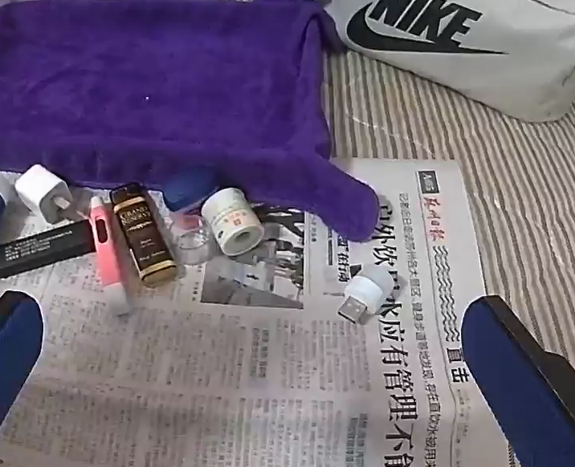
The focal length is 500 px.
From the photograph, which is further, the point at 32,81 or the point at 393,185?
the point at 32,81

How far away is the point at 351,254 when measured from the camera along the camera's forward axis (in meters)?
0.312

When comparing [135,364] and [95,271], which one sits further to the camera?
[95,271]

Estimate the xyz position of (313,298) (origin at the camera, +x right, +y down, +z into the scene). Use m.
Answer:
(0.016, 0.039, 0.293)

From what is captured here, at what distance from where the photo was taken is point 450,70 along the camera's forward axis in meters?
0.397

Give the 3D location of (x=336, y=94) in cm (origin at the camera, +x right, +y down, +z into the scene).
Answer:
(4.3, -11.8, 41.1)

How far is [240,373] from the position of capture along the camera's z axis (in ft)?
0.850

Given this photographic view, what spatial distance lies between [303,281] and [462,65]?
23.7 cm

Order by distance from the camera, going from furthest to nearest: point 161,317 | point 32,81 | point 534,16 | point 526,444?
point 32,81
point 534,16
point 161,317
point 526,444

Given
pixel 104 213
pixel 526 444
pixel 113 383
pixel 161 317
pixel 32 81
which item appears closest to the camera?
pixel 526 444

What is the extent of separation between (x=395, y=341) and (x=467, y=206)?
11.4cm

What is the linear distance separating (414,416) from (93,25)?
17.48 inches

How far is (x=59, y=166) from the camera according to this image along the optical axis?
320mm

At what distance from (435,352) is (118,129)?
0.912 feet

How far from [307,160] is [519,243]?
0.161m

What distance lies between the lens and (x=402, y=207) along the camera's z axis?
0.331m

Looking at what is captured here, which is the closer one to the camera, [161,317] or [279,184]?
[161,317]

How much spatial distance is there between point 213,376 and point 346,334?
78 millimetres

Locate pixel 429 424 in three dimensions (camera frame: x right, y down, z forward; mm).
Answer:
(75, 103, 242)

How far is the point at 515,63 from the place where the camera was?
1.182ft

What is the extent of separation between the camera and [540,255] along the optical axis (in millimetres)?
318

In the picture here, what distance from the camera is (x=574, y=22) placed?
316mm

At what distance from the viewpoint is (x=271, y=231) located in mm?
320
